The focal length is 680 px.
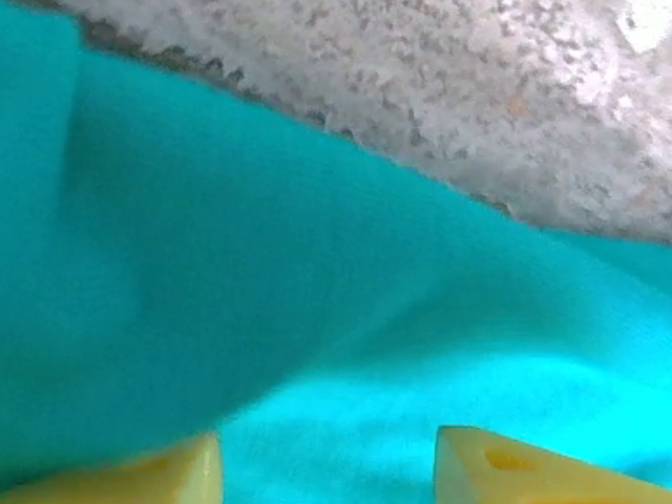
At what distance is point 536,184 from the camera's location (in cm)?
10.6

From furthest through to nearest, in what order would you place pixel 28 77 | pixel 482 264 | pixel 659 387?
pixel 659 387 > pixel 482 264 > pixel 28 77

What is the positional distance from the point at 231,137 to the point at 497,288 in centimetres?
4.3

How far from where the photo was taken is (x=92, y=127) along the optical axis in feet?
0.227

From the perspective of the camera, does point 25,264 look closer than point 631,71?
Yes

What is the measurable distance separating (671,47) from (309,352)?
0.235 feet

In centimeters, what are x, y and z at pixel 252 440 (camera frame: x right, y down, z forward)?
(-1.2, 2.7, 10.0)

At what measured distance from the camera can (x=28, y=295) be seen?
0.071 metres

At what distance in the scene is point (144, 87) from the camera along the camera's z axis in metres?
0.071

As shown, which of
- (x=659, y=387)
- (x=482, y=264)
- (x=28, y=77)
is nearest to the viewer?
(x=28, y=77)

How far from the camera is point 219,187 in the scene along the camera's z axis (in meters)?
0.075

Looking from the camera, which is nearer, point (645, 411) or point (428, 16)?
point (428, 16)

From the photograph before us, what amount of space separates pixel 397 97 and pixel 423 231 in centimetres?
1.8

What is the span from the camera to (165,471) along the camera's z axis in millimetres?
77

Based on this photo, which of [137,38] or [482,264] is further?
[482,264]

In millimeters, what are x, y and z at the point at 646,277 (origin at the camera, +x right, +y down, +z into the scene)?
(56, 5, 124)

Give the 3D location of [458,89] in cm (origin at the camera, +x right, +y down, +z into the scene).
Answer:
(1.6, -2.2, 9.1)

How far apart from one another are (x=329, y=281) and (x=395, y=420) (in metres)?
0.035

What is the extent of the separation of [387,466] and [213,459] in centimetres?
3.5

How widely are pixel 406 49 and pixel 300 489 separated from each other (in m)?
0.069

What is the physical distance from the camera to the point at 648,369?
114 mm

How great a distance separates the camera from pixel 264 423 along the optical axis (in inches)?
3.87

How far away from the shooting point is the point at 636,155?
112 millimetres
